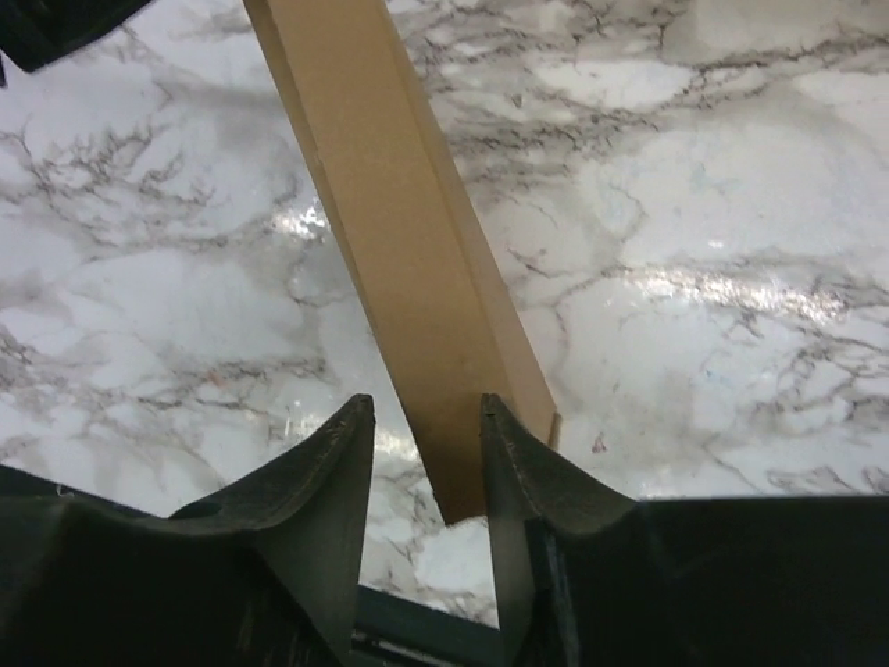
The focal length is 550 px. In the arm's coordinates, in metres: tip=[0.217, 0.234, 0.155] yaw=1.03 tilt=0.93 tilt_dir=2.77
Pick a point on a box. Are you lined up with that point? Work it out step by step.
Box: pixel (452, 341)
Where the gripper would land if lowered vertically: (429, 407)
Gap right in the picture ≈ 0.007 m
Gap up in the picture ≈ 0.018 m
Picture right, in the arm's axes = (cos(yaw), sin(yaw)) = (cos(1.03), sin(1.03)) = (0.515, 0.857)
Picture up, in the arm's axes = (-sin(yaw), cos(yaw)) = (-0.857, 0.515)
Move = gap right × picture right + gap up × picture up = 0.007 × (0.515, 0.857) + 0.018 × (-0.857, 0.515) = (-0.012, 0.015) m
Goal = tip + move = (0.217, 0.234) + (-0.012, 0.015) = (0.205, 0.249) m
Distance to move = √((-0.012)² + 0.015²) = 0.019 m
Lined up (within 0.02 m)? 0.019 < 0.02, so yes
